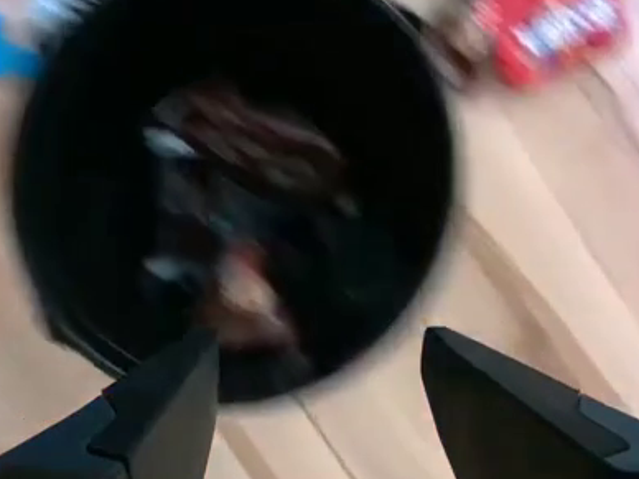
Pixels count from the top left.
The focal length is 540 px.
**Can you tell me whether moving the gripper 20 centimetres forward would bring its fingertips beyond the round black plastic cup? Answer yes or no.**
Yes.

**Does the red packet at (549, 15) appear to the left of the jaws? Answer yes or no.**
No.

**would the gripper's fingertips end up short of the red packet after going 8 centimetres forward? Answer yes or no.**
Yes.

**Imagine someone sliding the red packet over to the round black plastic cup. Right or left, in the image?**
Left.

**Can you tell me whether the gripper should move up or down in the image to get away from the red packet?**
Down.

